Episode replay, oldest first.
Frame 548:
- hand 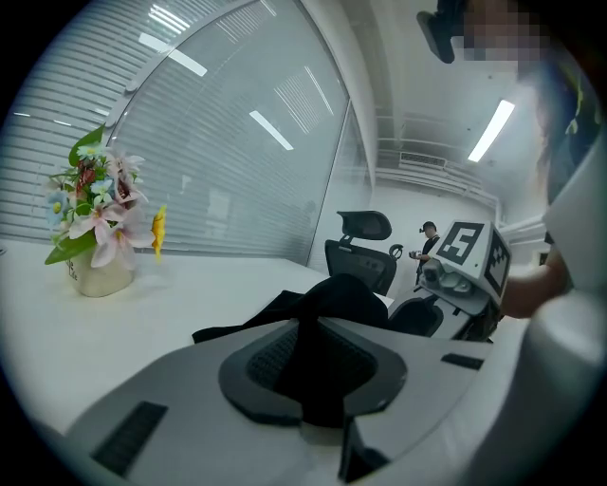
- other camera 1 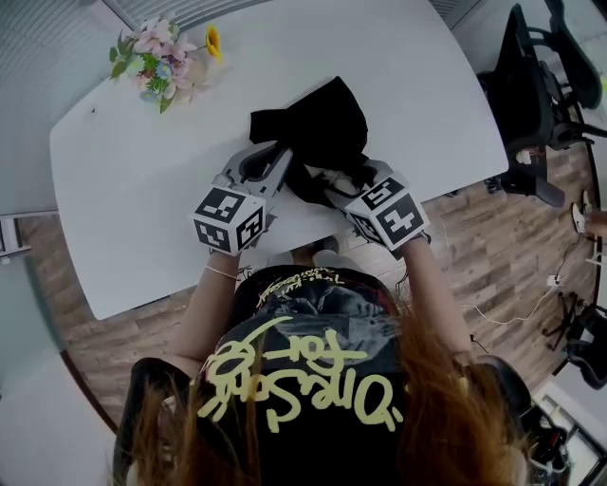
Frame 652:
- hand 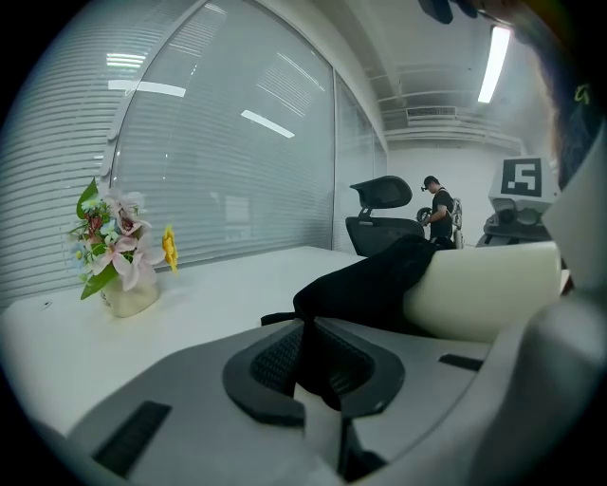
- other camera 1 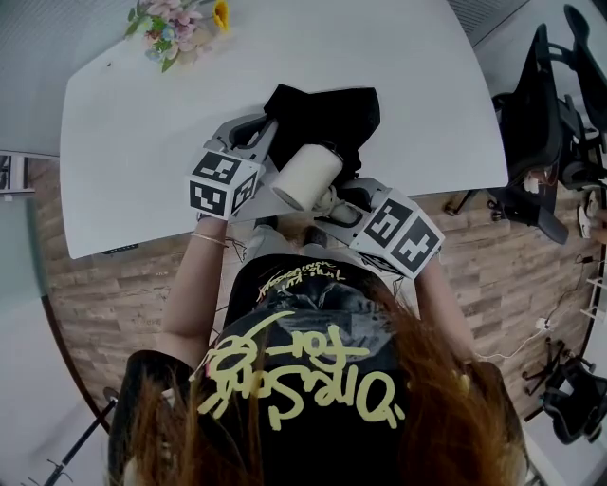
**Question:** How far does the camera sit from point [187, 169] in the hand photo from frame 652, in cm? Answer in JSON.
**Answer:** {"answer_cm": 33.1}

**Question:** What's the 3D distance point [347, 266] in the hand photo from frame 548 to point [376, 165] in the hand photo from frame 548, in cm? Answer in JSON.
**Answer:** {"answer_cm": 296.8}

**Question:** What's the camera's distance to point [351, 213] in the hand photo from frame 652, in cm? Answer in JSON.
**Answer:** {"answer_cm": 122.4}

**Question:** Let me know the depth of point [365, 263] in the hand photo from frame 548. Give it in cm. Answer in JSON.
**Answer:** {"answer_cm": 70.4}

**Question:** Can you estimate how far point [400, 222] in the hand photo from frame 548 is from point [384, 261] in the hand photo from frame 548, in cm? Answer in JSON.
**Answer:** {"answer_cm": 272.9}

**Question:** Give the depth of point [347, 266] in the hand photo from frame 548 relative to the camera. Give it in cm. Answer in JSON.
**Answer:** {"answer_cm": 81.2}

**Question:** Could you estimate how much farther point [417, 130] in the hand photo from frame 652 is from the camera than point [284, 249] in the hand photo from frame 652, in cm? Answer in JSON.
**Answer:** {"answer_cm": 109.6}

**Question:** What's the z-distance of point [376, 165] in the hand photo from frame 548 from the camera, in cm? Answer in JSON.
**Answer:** {"answer_cm": 269.6}

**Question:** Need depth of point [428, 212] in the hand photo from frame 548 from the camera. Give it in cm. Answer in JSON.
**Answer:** {"answer_cm": 244.0}

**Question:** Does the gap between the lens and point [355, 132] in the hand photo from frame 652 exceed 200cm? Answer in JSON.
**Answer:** {"answer": false}

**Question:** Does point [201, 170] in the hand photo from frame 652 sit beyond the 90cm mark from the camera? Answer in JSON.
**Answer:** {"answer": false}

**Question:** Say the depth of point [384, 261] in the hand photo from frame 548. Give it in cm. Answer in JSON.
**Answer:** {"answer_cm": 62.1}

